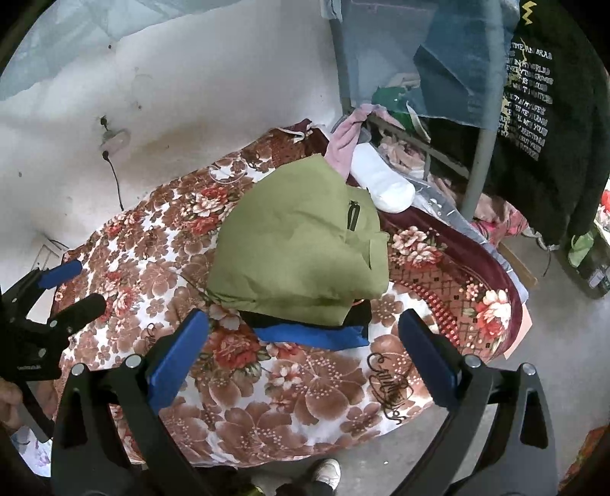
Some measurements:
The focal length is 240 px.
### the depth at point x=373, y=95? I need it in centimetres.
106.0 centimetres

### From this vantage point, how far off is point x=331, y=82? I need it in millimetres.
1007 millimetres

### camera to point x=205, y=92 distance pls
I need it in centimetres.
85.4 centimetres

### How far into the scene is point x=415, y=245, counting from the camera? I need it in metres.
0.613 metres

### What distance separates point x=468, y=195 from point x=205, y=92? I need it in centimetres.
114.7 centimetres

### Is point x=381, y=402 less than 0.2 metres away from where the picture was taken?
No

